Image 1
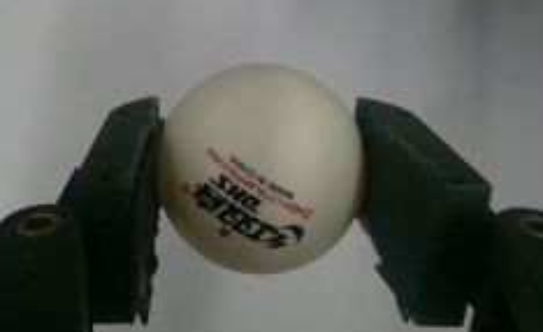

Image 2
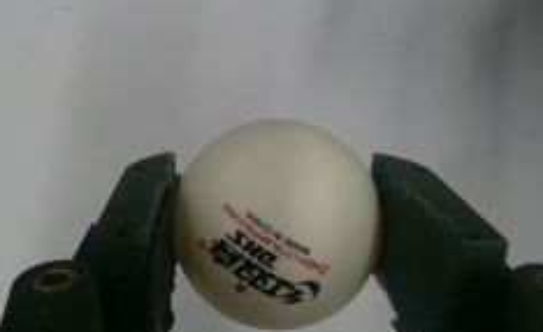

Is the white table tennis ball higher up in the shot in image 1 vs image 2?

yes

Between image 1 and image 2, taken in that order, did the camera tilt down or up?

up

